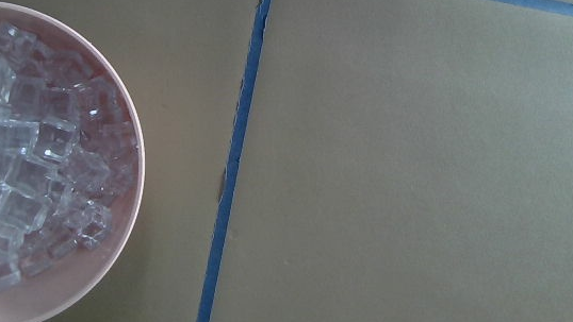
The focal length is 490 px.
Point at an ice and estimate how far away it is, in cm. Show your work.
Pixel: (58, 136)
Edges: (51, 160), (62, 120)
Apparent size = √((62 - 51)² + (160 - 120)²) = 41 px
Real size ≈ 2.9 cm
Depth = focal length · real size / apparent size = 490 · 2.9 / 41 = 34.7 cm
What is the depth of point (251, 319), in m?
0.394
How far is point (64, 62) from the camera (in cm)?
34.6
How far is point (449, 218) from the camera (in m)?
0.400
